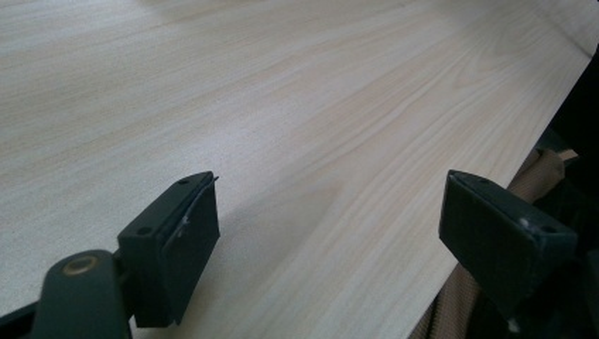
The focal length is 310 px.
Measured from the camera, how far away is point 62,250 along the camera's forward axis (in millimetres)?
105

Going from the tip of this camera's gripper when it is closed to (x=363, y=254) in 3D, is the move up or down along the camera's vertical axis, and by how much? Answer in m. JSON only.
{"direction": "down", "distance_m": 0.033}

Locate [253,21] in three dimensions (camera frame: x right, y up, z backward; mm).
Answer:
(-27, 88, -181)

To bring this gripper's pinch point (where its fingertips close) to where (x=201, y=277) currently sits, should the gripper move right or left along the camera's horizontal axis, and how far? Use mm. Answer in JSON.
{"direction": "left", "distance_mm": 47}

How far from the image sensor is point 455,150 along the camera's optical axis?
19.7 centimetres

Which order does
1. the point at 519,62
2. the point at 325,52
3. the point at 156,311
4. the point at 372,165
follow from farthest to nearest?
the point at 519,62 → the point at 325,52 → the point at 372,165 → the point at 156,311

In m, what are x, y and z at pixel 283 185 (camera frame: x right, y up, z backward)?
(-0.008, -0.008, -0.145)

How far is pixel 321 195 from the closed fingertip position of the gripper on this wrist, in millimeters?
37

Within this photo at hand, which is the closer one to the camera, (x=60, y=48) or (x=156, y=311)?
(x=156, y=311)

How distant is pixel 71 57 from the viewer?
13.4cm

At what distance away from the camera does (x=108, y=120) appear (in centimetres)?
12.8

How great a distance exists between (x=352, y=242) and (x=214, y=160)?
7.5cm

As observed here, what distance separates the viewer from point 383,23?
227 mm

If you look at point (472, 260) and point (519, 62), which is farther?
point (519, 62)

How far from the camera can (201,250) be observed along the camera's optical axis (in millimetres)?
84

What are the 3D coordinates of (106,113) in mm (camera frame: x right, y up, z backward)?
(-82, 24, -129)

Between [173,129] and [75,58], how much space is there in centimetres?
5.2

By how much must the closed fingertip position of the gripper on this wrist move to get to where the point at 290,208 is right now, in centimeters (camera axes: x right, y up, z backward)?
(-1.4, -1.0, -2.8)

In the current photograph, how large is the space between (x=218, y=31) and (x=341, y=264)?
13.8 cm

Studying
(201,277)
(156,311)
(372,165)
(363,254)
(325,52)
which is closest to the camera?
(156,311)

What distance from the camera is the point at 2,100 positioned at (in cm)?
11.8

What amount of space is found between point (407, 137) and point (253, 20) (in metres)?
0.116

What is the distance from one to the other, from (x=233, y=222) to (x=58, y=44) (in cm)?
11.0

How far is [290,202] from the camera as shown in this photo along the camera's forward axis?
0.467 feet

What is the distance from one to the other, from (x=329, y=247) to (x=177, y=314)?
8.2 centimetres

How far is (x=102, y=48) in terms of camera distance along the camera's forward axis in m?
0.140

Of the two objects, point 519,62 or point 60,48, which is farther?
point 519,62
